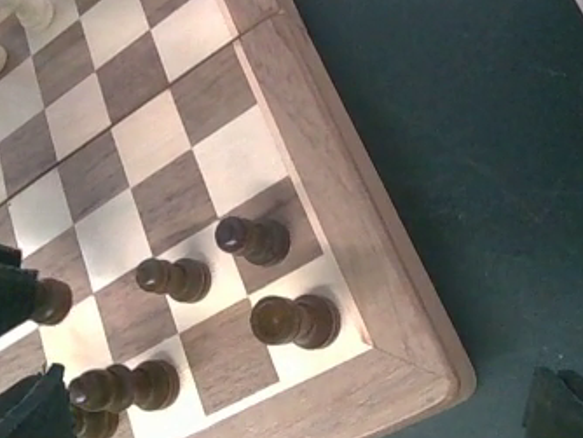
left or right of the gripper, the board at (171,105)? Answer in a sentence.

Relative to the gripper, the board is on the left.

From the tips of the fingers, how far forward along the approach axis is the board, in inches? Answer in a sentence.

Along where the gripper points, the separation between its tips and the board is 6.8 inches.

